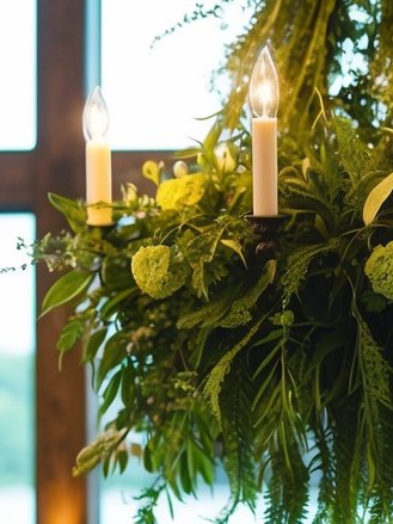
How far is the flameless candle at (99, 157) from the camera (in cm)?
217.2
